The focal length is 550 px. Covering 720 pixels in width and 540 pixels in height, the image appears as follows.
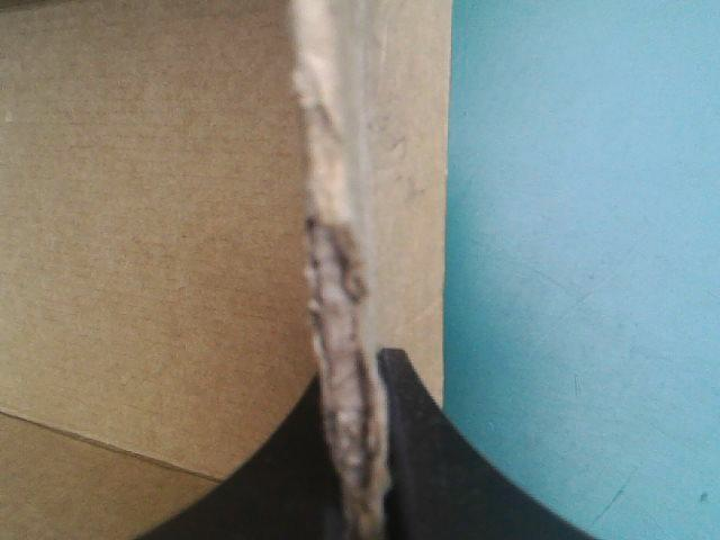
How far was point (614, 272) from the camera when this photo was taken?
29.5cm

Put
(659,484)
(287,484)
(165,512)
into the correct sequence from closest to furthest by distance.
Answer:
(287,484) → (165,512) → (659,484)

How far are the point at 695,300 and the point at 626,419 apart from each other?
7.0cm

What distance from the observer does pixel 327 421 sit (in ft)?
0.289

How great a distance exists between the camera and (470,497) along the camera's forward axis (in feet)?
0.224

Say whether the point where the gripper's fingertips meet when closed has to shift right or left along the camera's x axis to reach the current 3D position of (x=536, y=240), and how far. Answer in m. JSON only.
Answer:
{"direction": "right", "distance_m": 0.095}

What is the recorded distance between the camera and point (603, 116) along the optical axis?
30.5cm

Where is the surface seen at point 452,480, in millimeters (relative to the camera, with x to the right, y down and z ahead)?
(12, 31, 73)

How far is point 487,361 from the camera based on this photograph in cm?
30.1

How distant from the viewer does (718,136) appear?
29.3 cm

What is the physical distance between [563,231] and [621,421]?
10.1 cm

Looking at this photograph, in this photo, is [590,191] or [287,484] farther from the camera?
[590,191]

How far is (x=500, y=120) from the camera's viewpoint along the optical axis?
315mm

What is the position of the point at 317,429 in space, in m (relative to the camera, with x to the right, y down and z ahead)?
(-0.006, 0.029, 0.086)

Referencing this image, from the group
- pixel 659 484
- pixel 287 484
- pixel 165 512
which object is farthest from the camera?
pixel 659 484

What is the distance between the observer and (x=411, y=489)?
7.1 centimetres

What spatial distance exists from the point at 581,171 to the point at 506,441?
0.493 feet

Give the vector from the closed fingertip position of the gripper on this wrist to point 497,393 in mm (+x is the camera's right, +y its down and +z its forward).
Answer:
(73, 48, 176)

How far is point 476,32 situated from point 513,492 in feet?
0.982

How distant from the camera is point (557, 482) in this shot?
288 mm

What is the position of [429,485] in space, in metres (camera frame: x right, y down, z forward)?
(0.009, 0.031, 0.071)

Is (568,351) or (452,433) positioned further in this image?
(568,351)

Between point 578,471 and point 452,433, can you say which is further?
point 578,471

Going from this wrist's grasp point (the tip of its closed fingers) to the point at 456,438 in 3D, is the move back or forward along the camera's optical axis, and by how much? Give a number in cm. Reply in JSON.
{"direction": "back", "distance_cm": 3.9}

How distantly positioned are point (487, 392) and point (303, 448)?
23.8cm

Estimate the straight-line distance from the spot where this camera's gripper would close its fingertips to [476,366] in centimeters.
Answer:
19.4

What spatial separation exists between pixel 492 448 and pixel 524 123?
17.8cm
